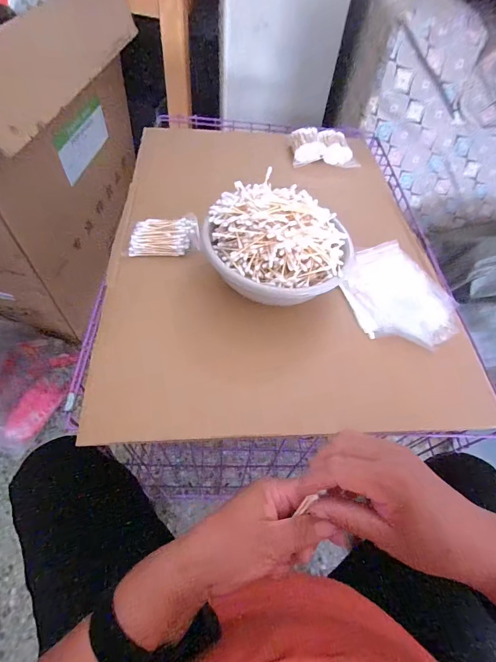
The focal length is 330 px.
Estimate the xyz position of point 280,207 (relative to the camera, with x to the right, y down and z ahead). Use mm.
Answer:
(39, -146, 392)

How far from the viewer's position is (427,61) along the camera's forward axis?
677 millimetres

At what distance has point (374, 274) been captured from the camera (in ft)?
1.52

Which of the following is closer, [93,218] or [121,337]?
[121,337]

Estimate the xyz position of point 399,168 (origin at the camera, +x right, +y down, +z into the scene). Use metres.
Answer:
(0.389, -0.418, 0.857)

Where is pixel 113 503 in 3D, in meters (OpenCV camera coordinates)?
(-0.190, 0.242, 0.466)

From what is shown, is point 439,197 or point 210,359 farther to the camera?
point 439,197

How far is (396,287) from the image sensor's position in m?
0.47

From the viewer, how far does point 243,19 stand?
0.88 metres

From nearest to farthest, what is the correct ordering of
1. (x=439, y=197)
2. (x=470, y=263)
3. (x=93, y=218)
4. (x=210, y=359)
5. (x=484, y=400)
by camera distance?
1. (x=484, y=400)
2. (x=210, y=359)
3. (x=470, y=263)
4. (x=439, y=197)
5. (x=93, y=218)

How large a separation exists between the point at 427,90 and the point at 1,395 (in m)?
1.17

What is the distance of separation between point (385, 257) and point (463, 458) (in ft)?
1.11

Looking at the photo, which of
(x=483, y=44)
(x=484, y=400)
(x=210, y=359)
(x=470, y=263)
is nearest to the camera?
(x=484, y=400)

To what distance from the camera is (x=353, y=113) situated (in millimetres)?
872

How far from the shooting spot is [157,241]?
1.539 feet

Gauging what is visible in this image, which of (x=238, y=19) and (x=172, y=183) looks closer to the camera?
(x=172, y=183)

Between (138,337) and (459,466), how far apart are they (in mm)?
539

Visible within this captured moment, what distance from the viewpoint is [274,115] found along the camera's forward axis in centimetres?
105.1

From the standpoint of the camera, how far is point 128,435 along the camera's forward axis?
487mm

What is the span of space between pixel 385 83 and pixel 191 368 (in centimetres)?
73.4

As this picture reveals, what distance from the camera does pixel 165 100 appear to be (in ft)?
3.72

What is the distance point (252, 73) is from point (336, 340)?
34.95 inches

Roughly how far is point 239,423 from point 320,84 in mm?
994
